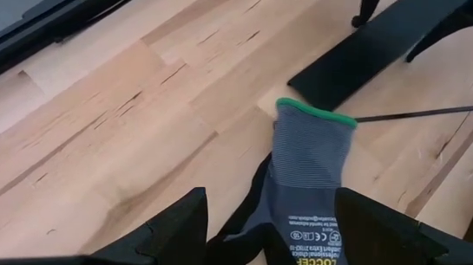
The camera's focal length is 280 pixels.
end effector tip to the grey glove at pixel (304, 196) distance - 0.130 metres.
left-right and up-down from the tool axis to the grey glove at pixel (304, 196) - 0.035 metres right and 0.059 metres down.
